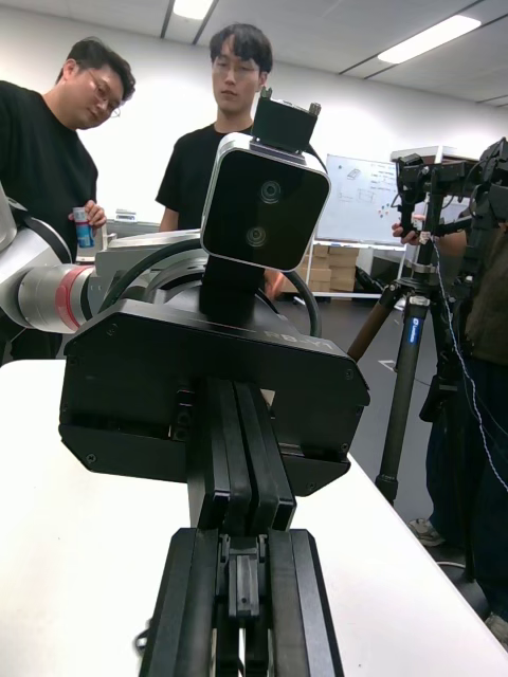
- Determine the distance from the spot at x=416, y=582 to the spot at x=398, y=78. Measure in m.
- Best guess: 5.89 meters.
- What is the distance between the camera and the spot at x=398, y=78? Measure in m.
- That's 5.00 meters.
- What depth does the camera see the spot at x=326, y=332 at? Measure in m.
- Depth: 4.24 meters.
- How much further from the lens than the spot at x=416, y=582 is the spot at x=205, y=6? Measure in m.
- That's about 3.29 meters.
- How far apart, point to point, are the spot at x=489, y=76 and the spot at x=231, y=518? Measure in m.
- Around 6.26 meters.
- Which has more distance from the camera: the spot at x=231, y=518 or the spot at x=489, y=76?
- That's the spot at x=489, y=76.
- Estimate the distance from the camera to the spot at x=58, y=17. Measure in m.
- That's 4.15 meters.
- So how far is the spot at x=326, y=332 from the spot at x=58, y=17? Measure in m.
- The distance is about 4.18 meters.
